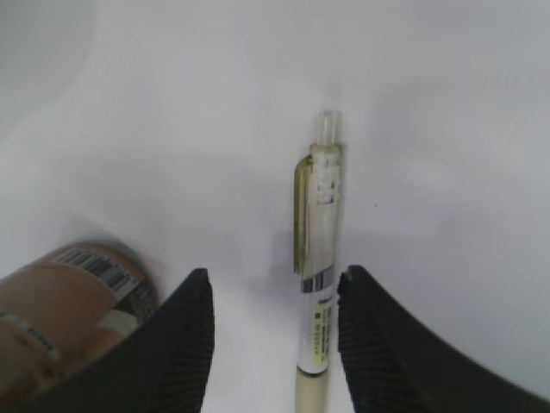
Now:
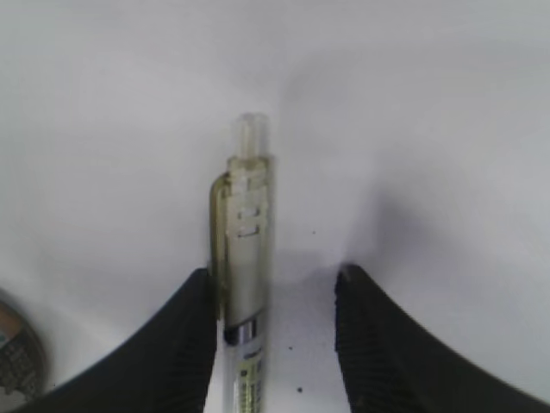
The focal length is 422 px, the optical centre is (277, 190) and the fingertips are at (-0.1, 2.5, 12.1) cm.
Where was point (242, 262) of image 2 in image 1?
[318, 226]
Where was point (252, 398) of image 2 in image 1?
[323, 338]
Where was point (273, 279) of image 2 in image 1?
[341, 242]
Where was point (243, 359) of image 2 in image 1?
[317, 303]
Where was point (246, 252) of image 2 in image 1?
[321, 217]
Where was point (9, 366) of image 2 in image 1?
[139, 303]
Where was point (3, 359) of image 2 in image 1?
[136, 297]
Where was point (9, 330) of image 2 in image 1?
[138, 277]
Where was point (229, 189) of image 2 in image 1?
[311, 167]
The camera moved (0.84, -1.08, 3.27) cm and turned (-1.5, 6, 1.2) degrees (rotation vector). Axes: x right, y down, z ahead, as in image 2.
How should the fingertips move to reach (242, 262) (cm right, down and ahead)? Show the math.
In image 1: (318, 226)
Lens distortion: small
With the camera's turn undone = (318, 226) rotated by (1.5, -6, -1.2) degrees = (274, 214)
Parallax in y = 214 − 262 = -48 px
Pixels from centre = 214 − 190 = 24 px
Depth = (focal length × move down − pixels from centre × move ahead) / parallax = (422 × (-1.08) − 24 × 3.27) / (-48) = (-455.76 − 78.48) / (-48) = -534.24 / (-48) = 11.1 cm
Right of the camera = (x − centre x) × depth / focal length = (242 − 277) × 11.1 / 422 = -0.9 cm
Down from the camera = (y − centre y) × depth / focal length = (262 − 190) × 11.1 / 422 = 1.9 cm
Offset = (right, down, depth) − fingertips = (-0.9, 1.9, 11.1) − (-0.1, 2.5, 12.1) = (-0.8, -0.6, -1.0) cm
Would the fingertips close on that exact spot? maybe
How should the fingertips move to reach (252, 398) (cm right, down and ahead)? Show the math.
In image 1: (323, 338)
Lens distortion: small
With the camera's turn undone = (323, 338) rotated by (1.5, -6, -1.2) degrees = (281, 324)
Parallax in y = 324 − 398 = -74 px
Pixels from centre = 324 − 190 = 134 px
Depth = (focal length × move down − pixels from centre × move ahead) / parallax = (422 × (-1.08) − 134 × 3.27) / (-74) = (-455.76 − 438.18) / (-74) = -893.94 / (-74) = 12.1 cm
Right of the camera = (x − centre x) × depth / focal length = (252 − 277) × 12.1 / 422 = -0.7 cm
Down from the camera = (y − centre y) × depth / focal length = (398 − 190) × 12.1 / 422 = 6.0 cm
Offset = (right, down, depth) − fingertips = (-0.7, 6.0, 12.1) − (-0.1, 2.5, 12.1) = (-0.6, 3.5, 0.0) cm
Would the fingertips close on that exact spot? no
